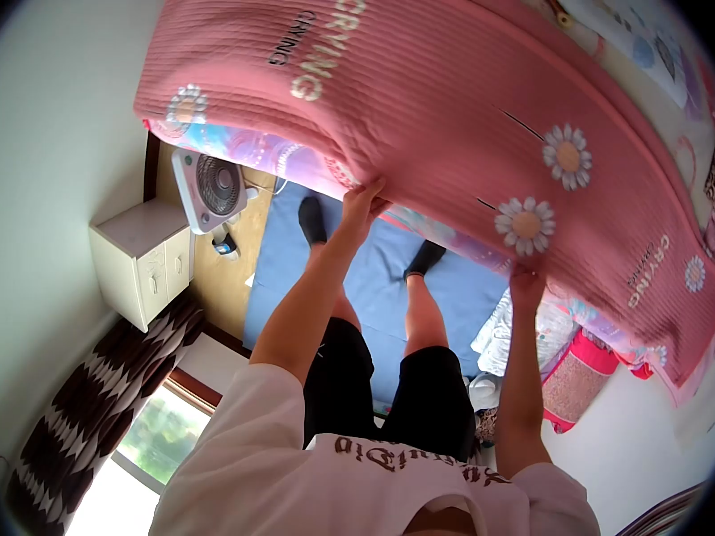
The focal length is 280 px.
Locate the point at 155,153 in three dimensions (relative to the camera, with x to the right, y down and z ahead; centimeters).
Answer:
(-104.4, -59.7, 104.6)

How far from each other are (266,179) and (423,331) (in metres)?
0.87

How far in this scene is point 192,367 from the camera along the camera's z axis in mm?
1323

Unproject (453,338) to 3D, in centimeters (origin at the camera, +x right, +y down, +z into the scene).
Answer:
(47.7, 34.9, 127.2)

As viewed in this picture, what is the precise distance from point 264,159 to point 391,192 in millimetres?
292

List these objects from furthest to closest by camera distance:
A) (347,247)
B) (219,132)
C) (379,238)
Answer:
(379,238) → (219,132) → (347,247)

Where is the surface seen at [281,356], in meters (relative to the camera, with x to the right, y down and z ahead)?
(-0.100, 0.118, 0.342)

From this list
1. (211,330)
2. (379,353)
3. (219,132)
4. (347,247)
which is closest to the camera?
(347,247)

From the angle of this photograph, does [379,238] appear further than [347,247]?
Yes

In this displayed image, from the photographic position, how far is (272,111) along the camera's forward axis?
0.48 meters

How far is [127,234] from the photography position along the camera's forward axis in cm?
102.1

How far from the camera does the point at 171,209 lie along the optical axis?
1.14 metres

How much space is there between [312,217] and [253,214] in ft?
1.10

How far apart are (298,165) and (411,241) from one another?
0.65 meters

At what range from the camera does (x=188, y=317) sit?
4.507ft

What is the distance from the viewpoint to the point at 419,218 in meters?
0.58

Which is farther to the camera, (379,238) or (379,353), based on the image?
(379,353)

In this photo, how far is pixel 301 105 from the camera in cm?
45.9

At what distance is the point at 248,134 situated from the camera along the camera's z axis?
0.53 metres

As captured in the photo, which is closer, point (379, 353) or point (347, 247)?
point (347, 247)

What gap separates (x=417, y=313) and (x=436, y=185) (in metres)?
0.42

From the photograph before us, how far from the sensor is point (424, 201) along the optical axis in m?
0.55

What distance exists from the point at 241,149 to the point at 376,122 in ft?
1.05
